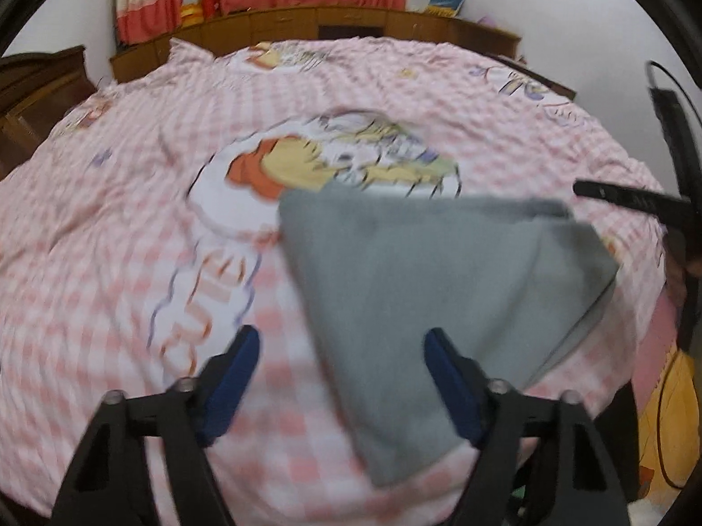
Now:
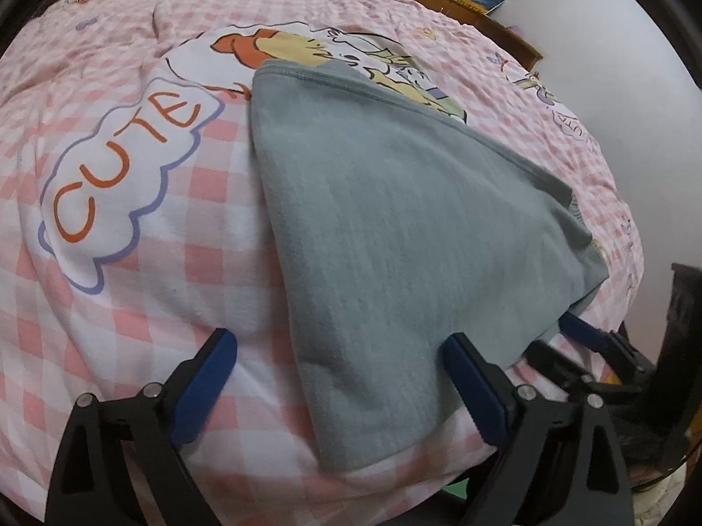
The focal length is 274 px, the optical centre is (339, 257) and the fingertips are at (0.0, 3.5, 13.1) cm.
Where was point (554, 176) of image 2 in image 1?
[547, 196]
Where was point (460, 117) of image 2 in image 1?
[452, 175]
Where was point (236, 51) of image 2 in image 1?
[251, 181]
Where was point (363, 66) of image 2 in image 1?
[357, 166]
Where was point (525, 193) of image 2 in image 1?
[519, 229]
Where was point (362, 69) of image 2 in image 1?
[357, 173]
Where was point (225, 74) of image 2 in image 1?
[251, 213]
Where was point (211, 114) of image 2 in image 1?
[254, 267]
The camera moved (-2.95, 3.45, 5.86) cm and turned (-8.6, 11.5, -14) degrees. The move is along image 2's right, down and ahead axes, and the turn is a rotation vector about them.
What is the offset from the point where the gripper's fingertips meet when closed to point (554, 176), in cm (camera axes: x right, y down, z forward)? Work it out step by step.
In image 1: (547, 196)
Lens distortion: too large to triangulate
Estimated depth ≈ 21.2 cm
Right of the camera ≈ 22.5 cm
Down from the camera ≈ -8.6 cm
From the fingertips = (right, down, depth) − fingertips = (22.5, -8.6, 21.2) − (0.0, 3.5, 13.1) = (22.5, -12.1, 8.1) cm
Would closing now pinch that exact spot? no
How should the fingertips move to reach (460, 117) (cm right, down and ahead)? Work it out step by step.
In image 1: (452, 175)
Lens distortion: too large to triangulate
Estimated depth ≈ 24.8 cm
Right of the camera ≈ 13.1 cm
Down from the camera ≈ -15.2 cm
From the fingertips = (right, down, depth) − fingertips = (13.1, -15.2, 24.8) − (0.0, 3.5, 13.1) = (13.1, -18.7, 11.7) cm
Would closing now pinch that exact spot? no
